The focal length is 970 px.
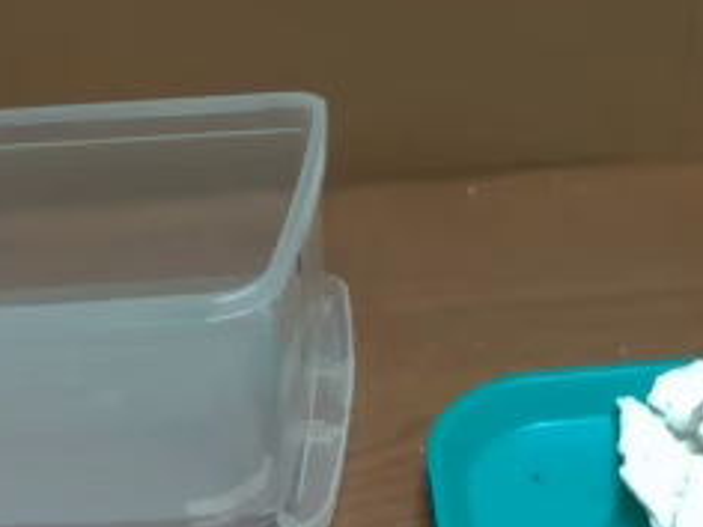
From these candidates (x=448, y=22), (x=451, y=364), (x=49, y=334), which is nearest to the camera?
(x=49, y=334)

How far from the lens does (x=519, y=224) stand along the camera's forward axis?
21.49 inches

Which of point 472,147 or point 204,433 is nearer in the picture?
point 204,433

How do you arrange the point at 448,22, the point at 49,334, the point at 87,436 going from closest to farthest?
the point at 49,334, the point at 87,436, the point at 448,22

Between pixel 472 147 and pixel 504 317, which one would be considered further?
pixel 472 147

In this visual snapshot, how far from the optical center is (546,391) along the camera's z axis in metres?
0.38

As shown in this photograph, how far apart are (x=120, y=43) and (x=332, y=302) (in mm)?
233

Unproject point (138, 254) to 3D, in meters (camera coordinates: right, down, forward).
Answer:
(-0.104, -0.004, 0.484)

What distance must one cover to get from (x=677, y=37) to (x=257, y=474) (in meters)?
0.39

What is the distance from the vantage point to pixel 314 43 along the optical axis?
584mm

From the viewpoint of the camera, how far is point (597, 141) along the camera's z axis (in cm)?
60.7

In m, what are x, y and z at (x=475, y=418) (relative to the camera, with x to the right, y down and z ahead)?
(0.048, 0.060, 0.371)

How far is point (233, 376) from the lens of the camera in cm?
30.4

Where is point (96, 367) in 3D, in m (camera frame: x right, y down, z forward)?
(-0.079, 0.033, 0.304)

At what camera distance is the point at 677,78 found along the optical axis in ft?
1.93

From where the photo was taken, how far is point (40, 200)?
18.50 inches

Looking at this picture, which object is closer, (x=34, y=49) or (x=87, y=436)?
(x=87, y=436)

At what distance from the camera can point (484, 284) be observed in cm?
49.1

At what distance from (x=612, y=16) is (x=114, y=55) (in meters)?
0.30

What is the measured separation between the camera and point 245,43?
1.921 feet

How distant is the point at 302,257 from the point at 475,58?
0.30m

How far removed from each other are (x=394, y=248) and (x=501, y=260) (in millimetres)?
61

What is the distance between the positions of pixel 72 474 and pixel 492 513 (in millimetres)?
146
